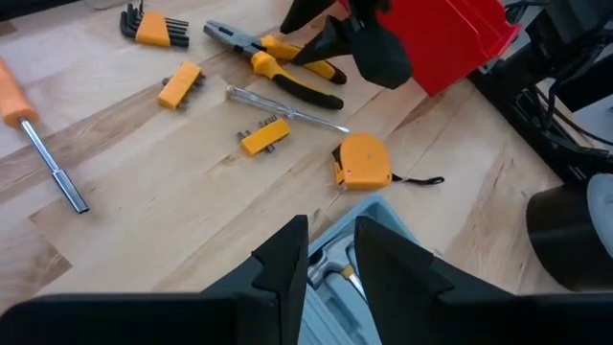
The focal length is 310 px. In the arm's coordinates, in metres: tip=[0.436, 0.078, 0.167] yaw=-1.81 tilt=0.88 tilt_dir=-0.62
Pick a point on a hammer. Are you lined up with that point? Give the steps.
Hammer: at (330, 257)
Going straight down, the gripper lands at: (237, 281)
Offset right in the image ≈ 0.071 m
Offset up in the image ≈ 0.020 m
Image right, in the arm's axes = (cos(yaw), sin(yaw)) = (cos(-1.81), sin(-1.81)) = (-0.237, -0.972)
Image up, in the arm's axes = (-sin(yaw), cos(yaw)) = (0.972, -0.237)
Move = offset right × image right + offset up × image up = 0.071 × (-0.237, -0.972) + 0.020 × (0.972, -0.237) = (0.003, -0.074) m
Goal = tip + move = (0.436, 0.078) + (0.003, -0.074) = (0.439, 0.004) m
Distance to move = √(0.003² + (-0.074)²) = 0.074 m
Lined up (within 0.02 m)? 0.074 ≥ 0.02, so no
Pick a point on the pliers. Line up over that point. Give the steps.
Pliers: at (264, 49)
Going straight down, the gripper lands at: (237, 281)
Offset right in the image ≈ 0.001 m
Offset up in the image ≈ 0.229 m
Image right, in the arm's axes = (cos(yaw), sin(yaw)) = (cos(-1.81), sin(-1.81)) = (-0.237, -0.972)
Image up, in the arm's axes = (-sin(yaw), cos(yaw)) = (0.972, -0.237)
Move = offset right × image right + offset up × image up = 0.001 × (-0.237, -0.972) + 0.229 × (0.972, -0.237) = (0.222, -0.055) m
Goal = tip + move = (0.436, 0.078) + (0.222, -0.055) = (0.658, 0.023) m
Distance to move = √(0.222² + (-0.055)²) = 0.229 m
Lined up to begin with (within 0.02 m)? 0.229 ≥ 0.02, so no
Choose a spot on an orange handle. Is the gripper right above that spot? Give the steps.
Orange handle: at (15, 106)
Going straight down, the gripper lands at: (237, 281)
Offset right in the image ≈ -0.171 m
Offset up in the image ≈ 0.106 m
Image right, in the arm's axes = (cos(yaw), sin(yaw)) = (cos(-1.81), sin(-1.81)) = (-0.237, -0.972)
Image up, in the arm's axes = (-sin(yaw), cos(yaw)) = (0.972, -0.237)
Move = offset right × image right + offset up × image up = -0.171 × (-0.237, -0.972) + 0.106 × (0.972, -0.237) = (0.144, 0.141) m
Goal = tip + move = (0.436, 0.078) + (0.144, 0.141) = (0.580, 0.219) m
Distance to move = √(0.144² + 0.141²) = 0.202 m
Lined up (within 0.02 m)? 0.202 ≥ 0.02, so no
